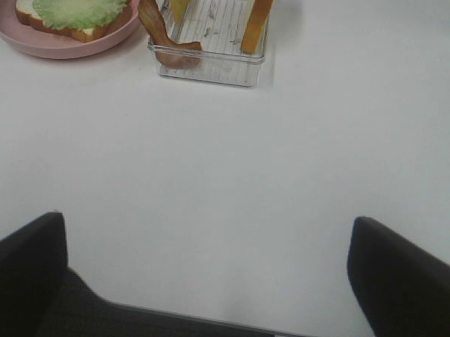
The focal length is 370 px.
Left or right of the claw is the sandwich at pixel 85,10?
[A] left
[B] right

[A] left

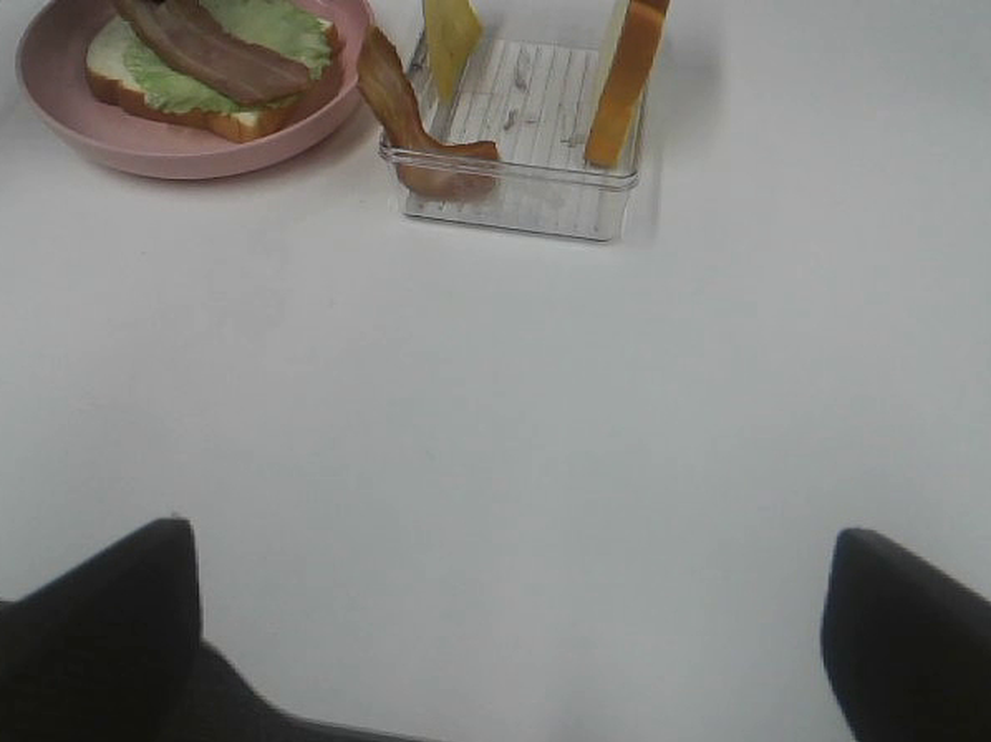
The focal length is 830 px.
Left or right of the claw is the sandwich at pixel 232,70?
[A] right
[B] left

[B] left

